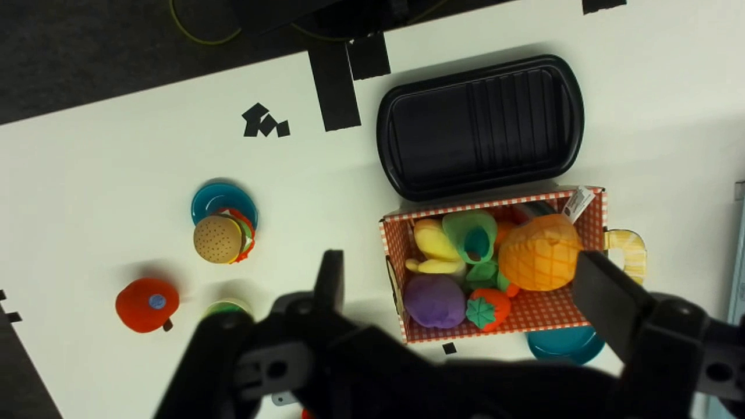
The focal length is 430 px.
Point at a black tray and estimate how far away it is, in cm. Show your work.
Position in the image: (479, 127)
Endpoints: (379, 152), (582, 109)
Span in the image = √((582 − 379)² + (152 − 109)²) = 208 px
True span ≈ 25.8 cm
Distance = focal length × true span ÷ span in the image = 430 × 25.8 ÷ 208 = 53.3 cm
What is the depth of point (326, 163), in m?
0.60
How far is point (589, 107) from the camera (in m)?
0.55
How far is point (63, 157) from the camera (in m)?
0.64
